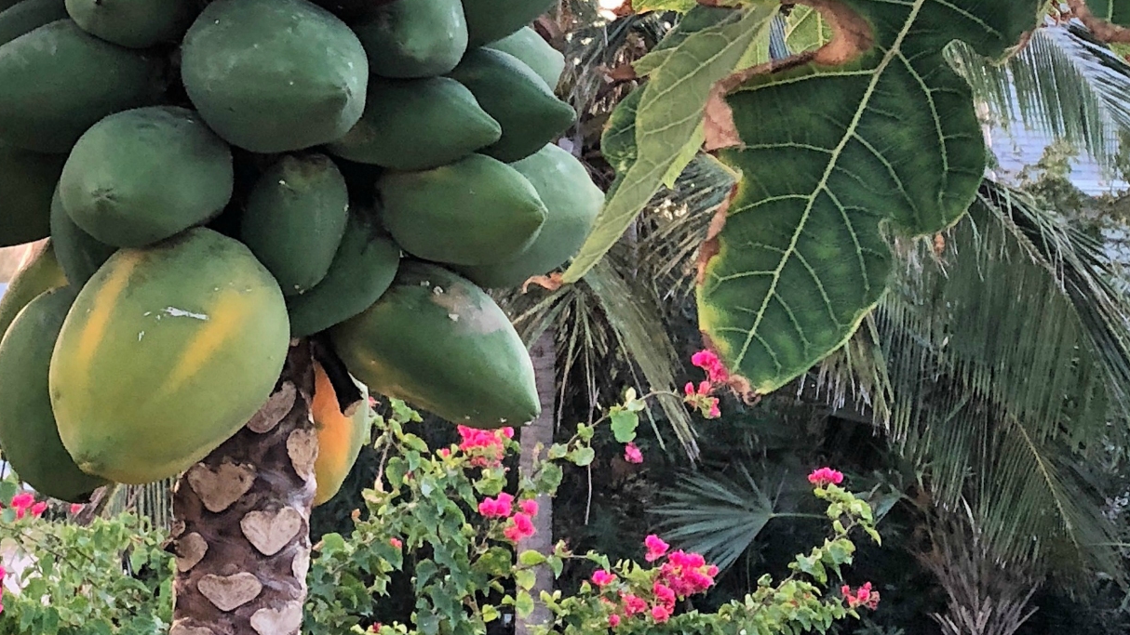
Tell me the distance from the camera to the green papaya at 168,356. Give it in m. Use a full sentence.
From the look of it, the green papaya at 168,356 is 1.28 m from the camera.

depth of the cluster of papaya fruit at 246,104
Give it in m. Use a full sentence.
Looking through the camera, the cluster of papaya fruit at 246,104 is about 1.29 m away.

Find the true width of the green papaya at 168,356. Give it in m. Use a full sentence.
The green papaya at 168,356 has a width of 0.15 m.

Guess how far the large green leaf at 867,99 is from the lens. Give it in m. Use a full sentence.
Measured from the camera, the large green leaf at 867,99 is 1.23 m away.

